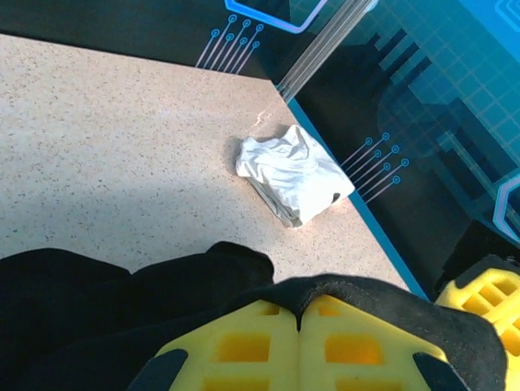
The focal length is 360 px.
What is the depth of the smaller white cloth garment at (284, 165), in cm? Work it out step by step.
Real size: about 16.9 cm
Edges: (262, 142), (325, 209)
Apparent size = sqrt((325 - 262)^2 + (209 - 142)^2) = 92 px
Depth = focal length * real size / apparent size = 360 * 16.9 / 92 = 66.1 cm
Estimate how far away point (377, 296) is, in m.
0.09
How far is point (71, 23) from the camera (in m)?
0.53
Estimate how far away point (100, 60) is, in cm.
57.2
